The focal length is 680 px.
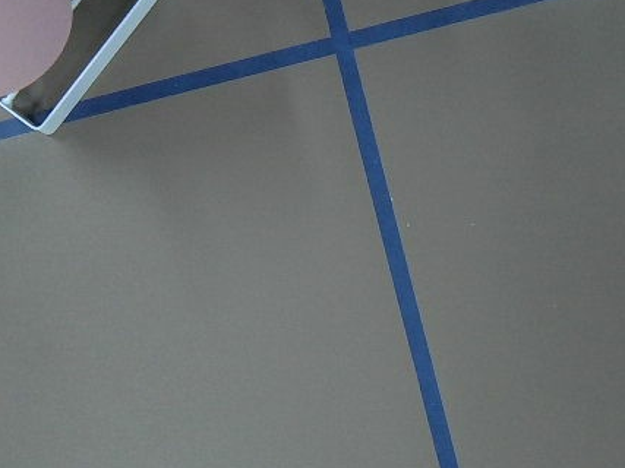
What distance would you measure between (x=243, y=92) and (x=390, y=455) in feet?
0.707

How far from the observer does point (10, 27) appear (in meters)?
0.301

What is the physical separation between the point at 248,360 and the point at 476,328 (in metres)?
0.127

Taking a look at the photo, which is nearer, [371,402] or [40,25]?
[40,25]

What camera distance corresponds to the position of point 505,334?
0.366 meters

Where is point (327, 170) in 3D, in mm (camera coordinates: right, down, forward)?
(8, -35, 376)

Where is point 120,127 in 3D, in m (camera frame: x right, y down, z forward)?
(-0.106, -0.058, 0.385)

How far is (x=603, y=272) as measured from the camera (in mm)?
364

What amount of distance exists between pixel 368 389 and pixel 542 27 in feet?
0.724

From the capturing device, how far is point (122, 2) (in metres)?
0.385

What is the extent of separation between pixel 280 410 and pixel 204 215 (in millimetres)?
115

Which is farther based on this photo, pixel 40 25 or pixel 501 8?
pixel 501 8

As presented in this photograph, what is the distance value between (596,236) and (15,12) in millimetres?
303

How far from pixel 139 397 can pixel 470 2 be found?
28.4 centimetres

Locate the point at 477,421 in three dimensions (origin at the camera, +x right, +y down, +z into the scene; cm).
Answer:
(9.1, 10.3, 36.6)

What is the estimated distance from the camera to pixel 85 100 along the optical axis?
387 millimetres

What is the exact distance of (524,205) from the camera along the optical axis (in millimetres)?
368

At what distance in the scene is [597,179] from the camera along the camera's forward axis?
0.366 metres

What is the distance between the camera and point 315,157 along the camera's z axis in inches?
14.85

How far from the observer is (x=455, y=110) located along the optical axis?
37.3 cm

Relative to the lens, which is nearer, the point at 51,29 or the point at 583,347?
the point at 51,29
